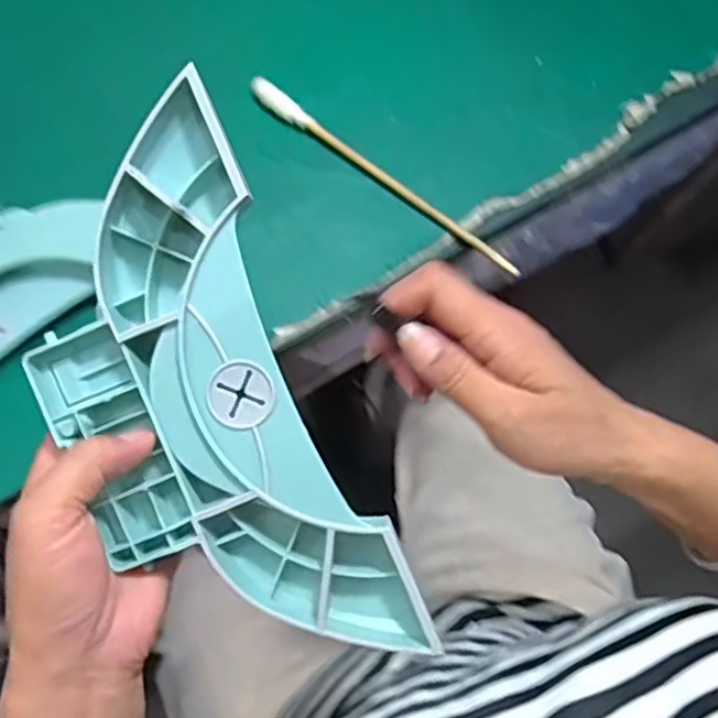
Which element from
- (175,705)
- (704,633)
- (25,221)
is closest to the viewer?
(704,633)

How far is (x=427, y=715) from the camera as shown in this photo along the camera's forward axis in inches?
10.51

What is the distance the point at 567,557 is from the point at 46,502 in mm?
447

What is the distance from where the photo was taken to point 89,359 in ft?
1.02

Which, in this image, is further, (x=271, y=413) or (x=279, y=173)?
(x=279, y=173)

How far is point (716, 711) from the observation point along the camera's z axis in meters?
0.24

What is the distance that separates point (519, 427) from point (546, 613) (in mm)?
227

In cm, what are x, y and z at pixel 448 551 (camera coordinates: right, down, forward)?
(7.9, 16.9, 63.4)

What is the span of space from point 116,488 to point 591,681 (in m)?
0.20

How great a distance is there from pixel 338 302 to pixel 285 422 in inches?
6.52

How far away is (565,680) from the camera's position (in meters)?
0.27

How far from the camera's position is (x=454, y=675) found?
30.5 cm

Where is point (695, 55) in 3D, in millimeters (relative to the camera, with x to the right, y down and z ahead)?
(244, -220, 523)

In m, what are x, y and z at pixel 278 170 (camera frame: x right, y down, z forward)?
(-0.053, -0.125, 0.476)

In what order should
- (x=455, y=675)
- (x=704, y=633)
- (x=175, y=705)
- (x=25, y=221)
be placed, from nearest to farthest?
(x=704, y=633), (x=455, y=675), (x=25, y=221), (x=175, y=705)

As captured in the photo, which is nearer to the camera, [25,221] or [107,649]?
[107,649]

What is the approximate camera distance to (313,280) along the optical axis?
455 millimetres

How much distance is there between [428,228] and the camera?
18.61 inches

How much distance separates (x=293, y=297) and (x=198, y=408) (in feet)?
0.52

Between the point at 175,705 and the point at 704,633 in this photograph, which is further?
the point at 175,705

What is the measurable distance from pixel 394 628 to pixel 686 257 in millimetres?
1386

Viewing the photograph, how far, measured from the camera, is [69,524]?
273 mm

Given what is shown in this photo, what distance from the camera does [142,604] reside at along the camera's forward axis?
0.30 metres
